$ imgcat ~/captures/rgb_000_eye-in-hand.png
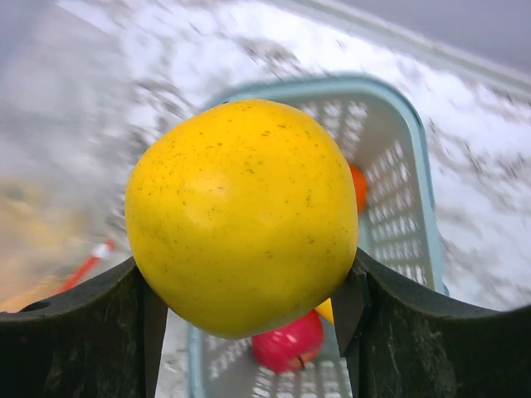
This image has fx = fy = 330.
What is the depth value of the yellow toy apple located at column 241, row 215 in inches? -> 3.2in.
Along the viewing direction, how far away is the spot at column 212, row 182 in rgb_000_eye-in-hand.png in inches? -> 3.2in.
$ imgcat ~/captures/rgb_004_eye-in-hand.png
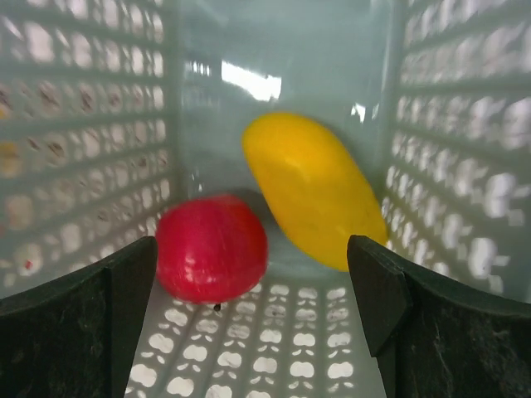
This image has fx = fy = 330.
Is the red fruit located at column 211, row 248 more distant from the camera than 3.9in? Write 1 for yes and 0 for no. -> 1
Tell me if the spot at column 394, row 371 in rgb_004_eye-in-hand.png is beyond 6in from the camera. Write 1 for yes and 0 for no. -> 0
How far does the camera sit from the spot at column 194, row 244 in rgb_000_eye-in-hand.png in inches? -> 3.2in.
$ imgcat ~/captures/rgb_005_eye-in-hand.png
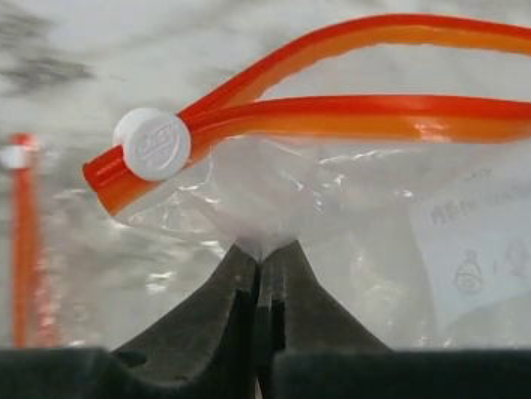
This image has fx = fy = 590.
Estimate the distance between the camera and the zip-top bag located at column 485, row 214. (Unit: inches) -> 14.6in.
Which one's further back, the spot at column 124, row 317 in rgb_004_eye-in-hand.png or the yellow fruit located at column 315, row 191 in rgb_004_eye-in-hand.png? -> The yellow fruit located at column 315, row 191 in rgb_004_eye-in-hand.png.
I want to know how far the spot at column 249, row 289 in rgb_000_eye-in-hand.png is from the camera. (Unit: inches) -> 3.4in.
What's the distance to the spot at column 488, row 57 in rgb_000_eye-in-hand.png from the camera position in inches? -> 17.5in.
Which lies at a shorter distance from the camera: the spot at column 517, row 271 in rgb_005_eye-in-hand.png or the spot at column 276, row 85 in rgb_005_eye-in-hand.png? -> The spot at column 517, row 271 in rgb_005_eye-in-hand.png.
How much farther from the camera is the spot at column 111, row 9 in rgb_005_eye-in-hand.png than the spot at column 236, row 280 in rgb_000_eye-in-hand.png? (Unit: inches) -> 14.5in.
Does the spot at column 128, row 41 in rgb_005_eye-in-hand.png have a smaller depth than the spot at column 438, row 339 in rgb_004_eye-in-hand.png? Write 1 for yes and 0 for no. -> 0
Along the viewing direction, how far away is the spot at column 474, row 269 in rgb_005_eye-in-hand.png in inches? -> 14.3in.
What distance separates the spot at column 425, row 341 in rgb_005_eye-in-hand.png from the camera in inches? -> 14.5in.
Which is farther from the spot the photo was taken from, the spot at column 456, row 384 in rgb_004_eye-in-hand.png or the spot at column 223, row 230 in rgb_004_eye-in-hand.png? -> The spot at column 223, row 230 in rgb_004_eye-in-hand.png.
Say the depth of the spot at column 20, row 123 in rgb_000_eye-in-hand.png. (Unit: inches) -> 20.0in.
